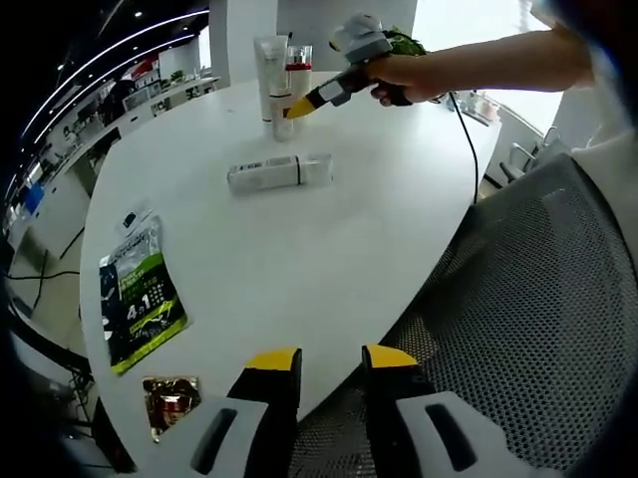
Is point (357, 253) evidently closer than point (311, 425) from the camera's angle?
No

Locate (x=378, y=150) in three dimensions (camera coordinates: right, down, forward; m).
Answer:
(0.078, -0.159, 0.300)

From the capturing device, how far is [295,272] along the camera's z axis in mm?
168

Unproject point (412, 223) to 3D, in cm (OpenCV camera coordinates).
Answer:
(8.8, -2.9, 20.9)

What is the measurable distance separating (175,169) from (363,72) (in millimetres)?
318

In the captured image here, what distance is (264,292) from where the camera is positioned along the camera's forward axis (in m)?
0.157

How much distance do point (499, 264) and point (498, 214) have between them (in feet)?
0.291

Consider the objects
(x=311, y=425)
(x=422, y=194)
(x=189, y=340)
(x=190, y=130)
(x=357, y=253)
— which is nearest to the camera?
(x=311, y=425)

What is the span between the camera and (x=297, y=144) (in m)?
0.296

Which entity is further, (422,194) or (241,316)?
(422,194)

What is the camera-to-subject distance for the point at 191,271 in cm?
16.1

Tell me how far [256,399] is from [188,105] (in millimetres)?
1028

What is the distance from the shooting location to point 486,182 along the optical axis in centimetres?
160.9

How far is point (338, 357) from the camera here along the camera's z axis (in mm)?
131

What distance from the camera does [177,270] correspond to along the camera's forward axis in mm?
160

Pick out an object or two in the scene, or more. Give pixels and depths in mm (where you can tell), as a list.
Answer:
- gold packet [169, 404]
- small clear packet [135, 218]
- small bottle [282, 100]: 248 mm
- grey mesh chair [529, 330]
- tube [269, 65]
- green sachet [140, 298]

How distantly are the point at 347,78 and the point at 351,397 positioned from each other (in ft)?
1.076

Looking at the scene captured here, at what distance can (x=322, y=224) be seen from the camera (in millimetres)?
200
